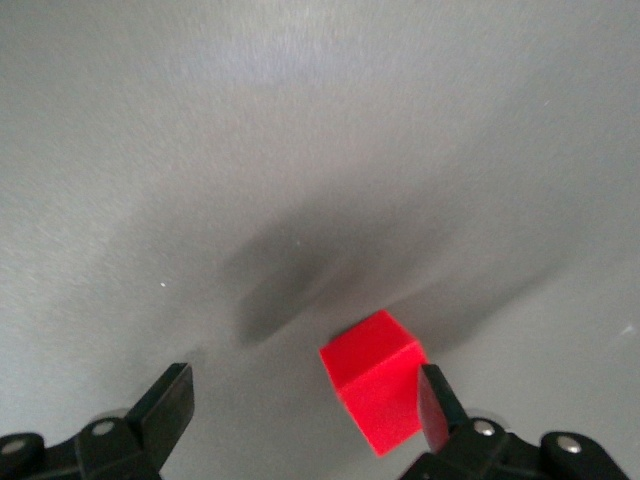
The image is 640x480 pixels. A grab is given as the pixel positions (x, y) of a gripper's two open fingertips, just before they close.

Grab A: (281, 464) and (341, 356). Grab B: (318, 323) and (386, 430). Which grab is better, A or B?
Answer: B

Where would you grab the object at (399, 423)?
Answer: [[317, 389], [427, 346]]

